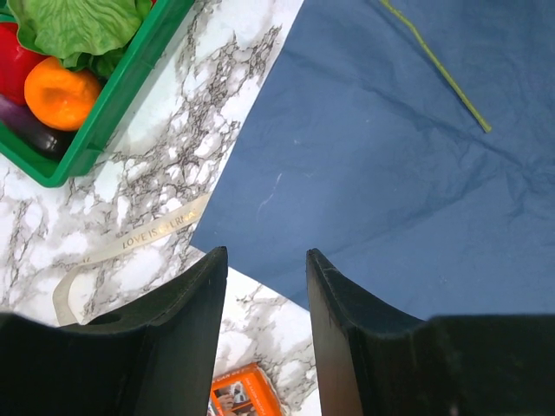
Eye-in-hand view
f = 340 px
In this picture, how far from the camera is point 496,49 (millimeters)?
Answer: Roughly 371 millimeters from the viewpoint.
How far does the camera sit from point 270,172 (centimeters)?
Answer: Approximately 42 centimeters.
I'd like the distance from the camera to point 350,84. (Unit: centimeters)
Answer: 40 centimeters or so.
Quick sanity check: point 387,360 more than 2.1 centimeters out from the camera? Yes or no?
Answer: yes
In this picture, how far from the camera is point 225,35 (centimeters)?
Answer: Around 41 centimeters.
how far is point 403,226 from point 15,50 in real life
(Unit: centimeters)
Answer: About 49 centimeters apart.
